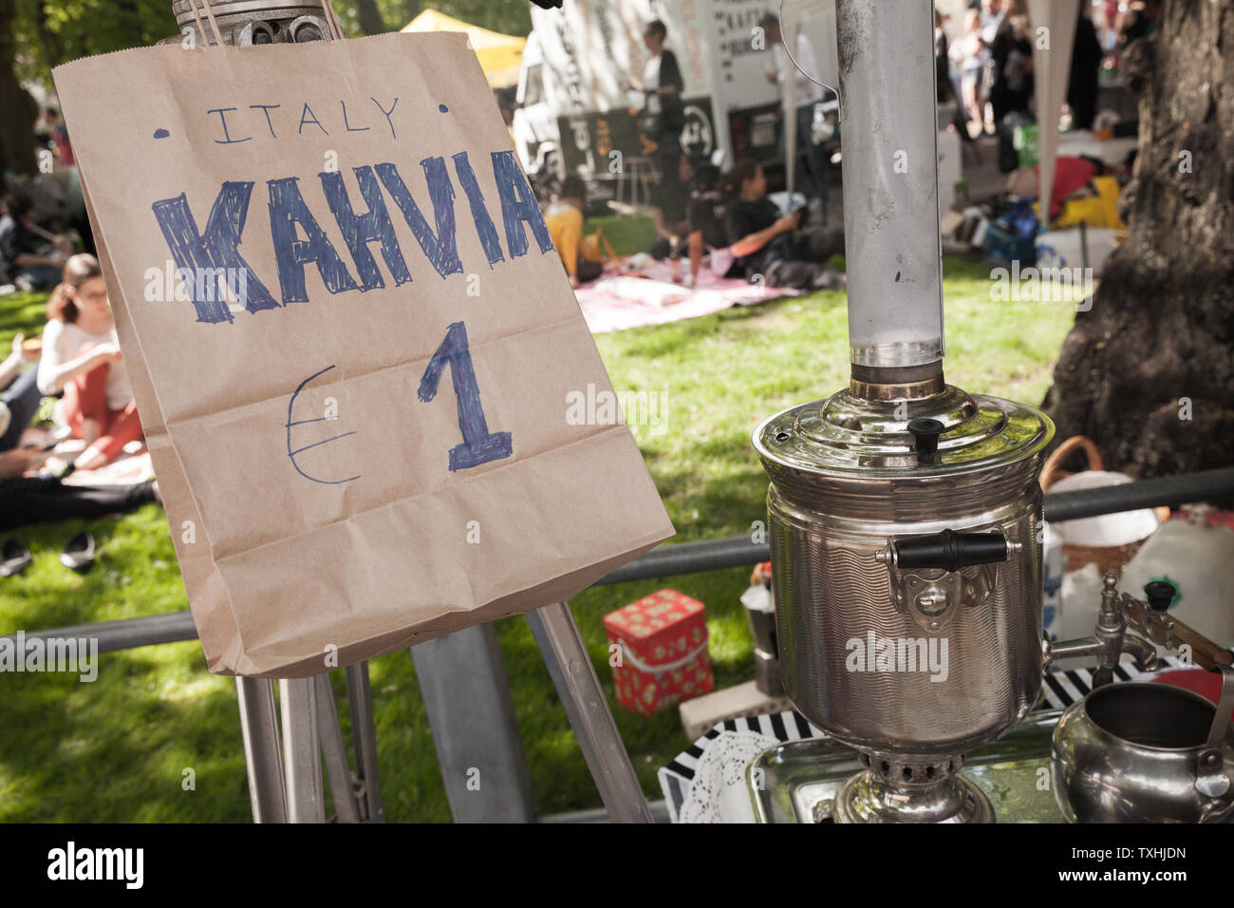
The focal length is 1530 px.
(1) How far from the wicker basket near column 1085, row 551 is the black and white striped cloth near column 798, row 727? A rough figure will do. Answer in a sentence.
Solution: As the crow flies, the black and white striped cloth near column 798, row 727 to the wicker basket near column 1085, row 551 is 0.9 meters.
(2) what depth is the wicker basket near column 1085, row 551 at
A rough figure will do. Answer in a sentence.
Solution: The wicker basket near column 1085, row 551 is at a depth of 2.4 meters.
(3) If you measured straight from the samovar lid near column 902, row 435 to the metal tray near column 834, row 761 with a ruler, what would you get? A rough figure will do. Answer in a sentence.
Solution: A string stretched from the samovar lid near column 902, row 435 to the metal tray near column 834, row 761 would measure 0.4 meters.
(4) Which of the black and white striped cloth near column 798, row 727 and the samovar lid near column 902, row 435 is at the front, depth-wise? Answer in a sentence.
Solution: Between the black and white striped cloth near column 798, row 727 and the samovar lid near column 902, row 435, the one that comes first in depth is the samovar lid.
